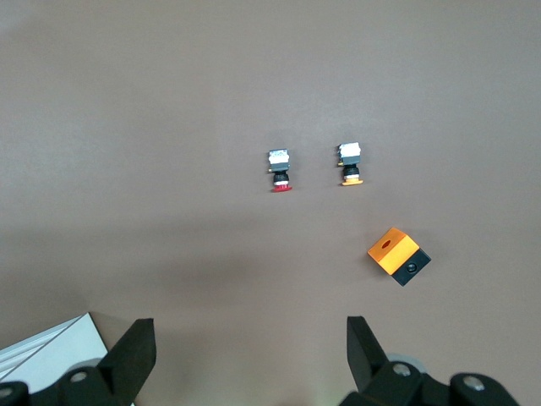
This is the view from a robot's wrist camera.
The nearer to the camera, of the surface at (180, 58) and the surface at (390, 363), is the surface at (390, 363).
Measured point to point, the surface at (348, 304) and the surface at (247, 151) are fourteen inches apart.
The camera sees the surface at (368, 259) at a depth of twenty-six inches.
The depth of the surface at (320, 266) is twenty-six inches.
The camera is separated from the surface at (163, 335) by twenty-seven inches.
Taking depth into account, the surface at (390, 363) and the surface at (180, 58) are twenty-five inches apart.
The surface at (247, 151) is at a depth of twenty-five inches.
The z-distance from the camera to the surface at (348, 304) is twenty-six inches.
